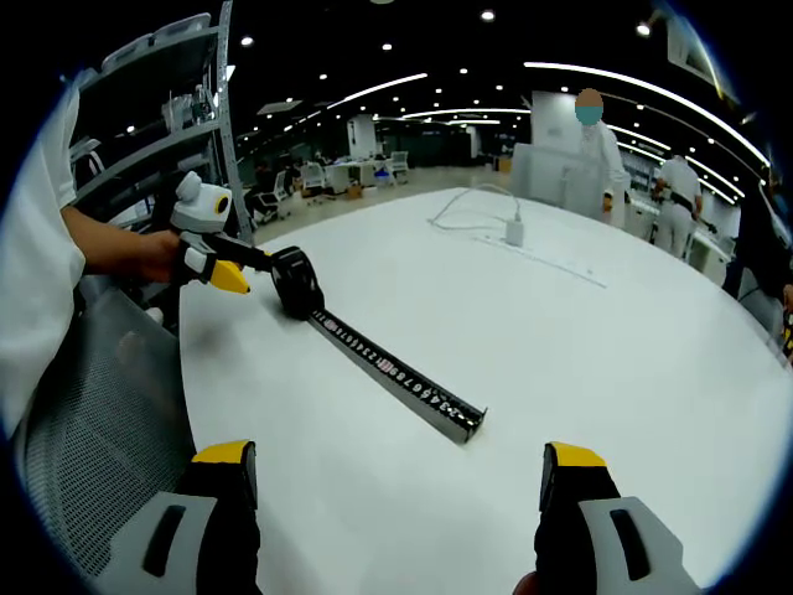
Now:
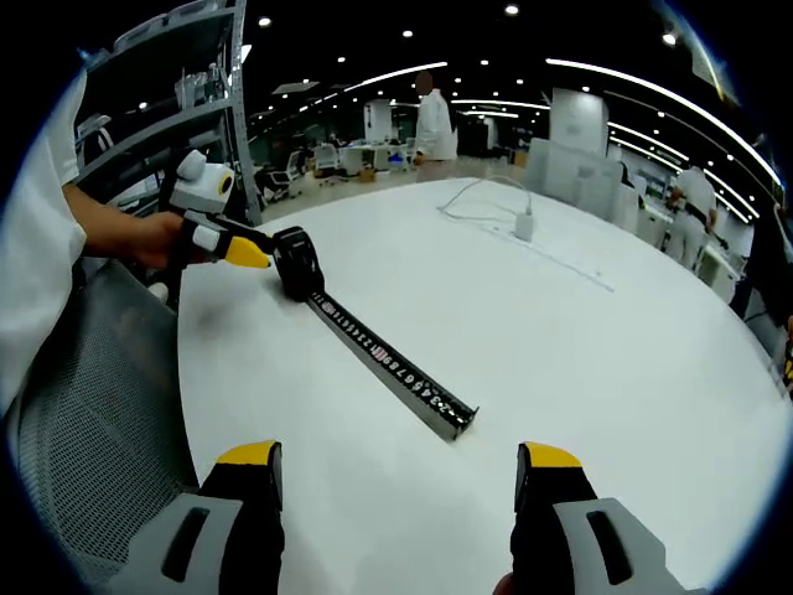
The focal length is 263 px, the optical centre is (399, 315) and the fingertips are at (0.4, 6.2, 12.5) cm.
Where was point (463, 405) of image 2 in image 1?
[471, 408]
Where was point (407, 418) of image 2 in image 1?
[415, 424]
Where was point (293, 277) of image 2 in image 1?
[292, 296]
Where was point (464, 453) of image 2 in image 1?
[475, 454]
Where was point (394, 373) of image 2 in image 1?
[401, 383]
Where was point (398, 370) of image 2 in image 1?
[405, 380]
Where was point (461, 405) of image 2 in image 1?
[470, 409]
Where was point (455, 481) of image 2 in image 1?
[469, 482]
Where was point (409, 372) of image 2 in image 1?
[416, 381]
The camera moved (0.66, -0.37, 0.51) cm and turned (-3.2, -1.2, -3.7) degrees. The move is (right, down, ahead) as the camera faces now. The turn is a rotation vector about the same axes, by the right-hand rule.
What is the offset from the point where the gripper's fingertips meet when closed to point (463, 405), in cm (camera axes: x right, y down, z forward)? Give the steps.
Same point in image 1: (471, 408)
Lens distortion: small
With the camera's turn undone = (471, 408) rotated by (3.2, 1.2, 3.7) degrees = (470, 397)
Shift in y = 397 − 405 = -8 px, too small to triangulate
Estimated depth ≈ 18.9 cm
Right of the camera ≈ 4.9 cm
Down from the camera ≈ 6.9 cm
Offset = (right, down, depth) − fingertips = (4.9, 6.9, 18.9) − (0.4, 6.2, 12.5) = (4.5, 0.7, 6.4) cm
Is that point where the fingertips would close? no
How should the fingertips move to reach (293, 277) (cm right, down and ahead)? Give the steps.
Same point in image 1: (292, 296)
Lens distortion: small
With the camera's turn undone = (292, 296) rotated by (3.2, 1.2, 3.7) degrees = (300, 275)
Shift in x = 300 − 293 = 7 px, too small to triangulate
Estimated depth ≈ 30.5 cm
Right of the camera ≈ -13.2 cm
Down from the camera ≈ -4.8 cm
Offset = (right, down, depth) − fingertips = (-13.2, -4.8, 30.5) − (0.4, 6.2, 12.5) = (-13.6, -11.0, 18.0) cm
Is that point where the fingertips would close? no
